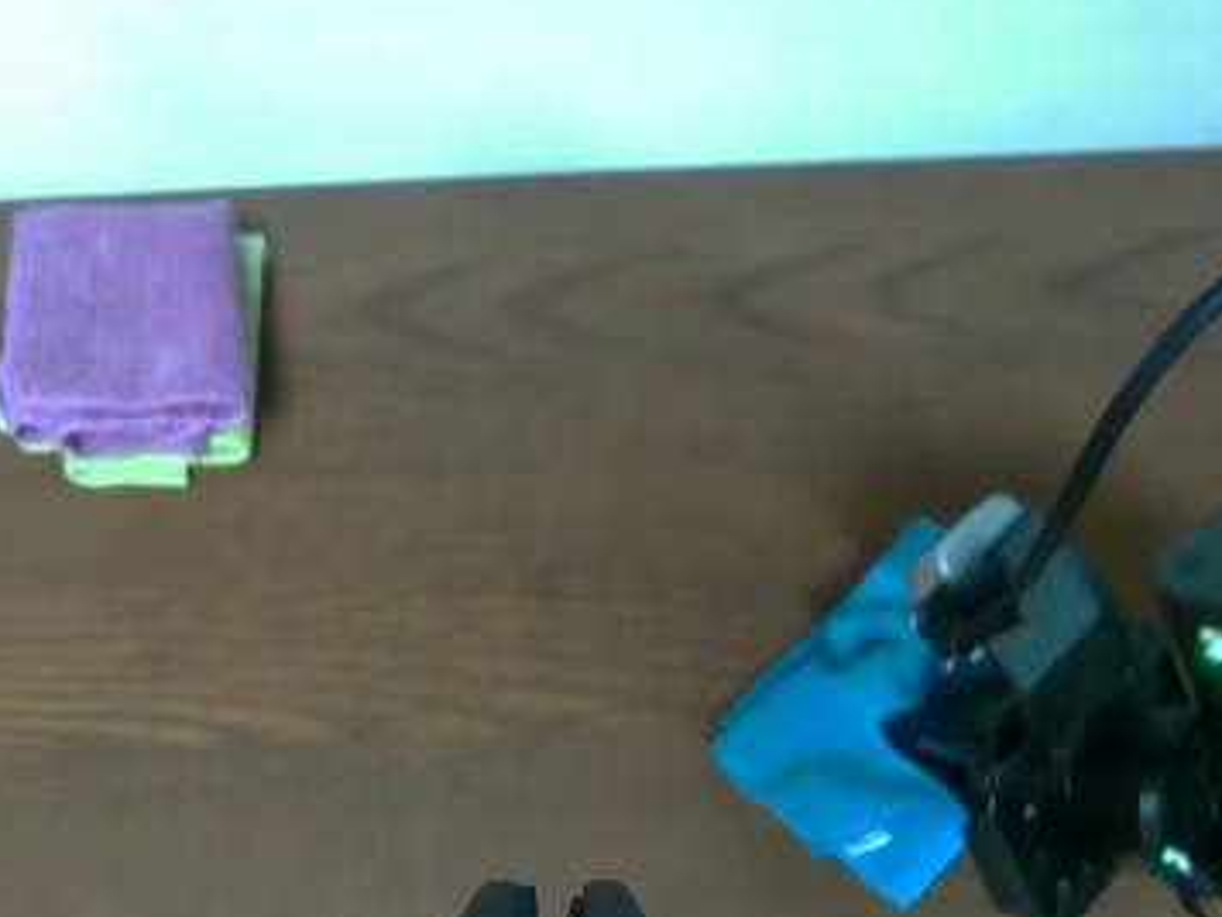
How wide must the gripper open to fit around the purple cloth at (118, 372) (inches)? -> Maybe 4.4 in.
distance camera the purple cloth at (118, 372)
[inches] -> Close to 21.2 in.
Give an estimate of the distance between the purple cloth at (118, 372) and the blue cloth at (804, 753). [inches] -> Just about 14.4 in.
